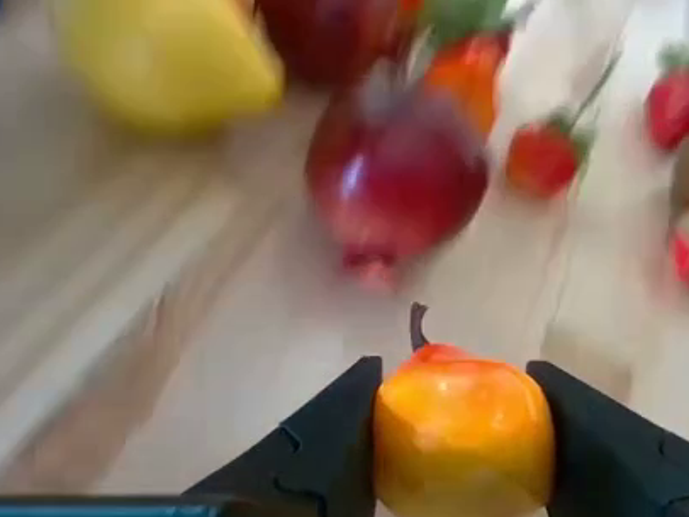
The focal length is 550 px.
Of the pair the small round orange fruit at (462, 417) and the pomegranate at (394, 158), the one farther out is the pomegranate.
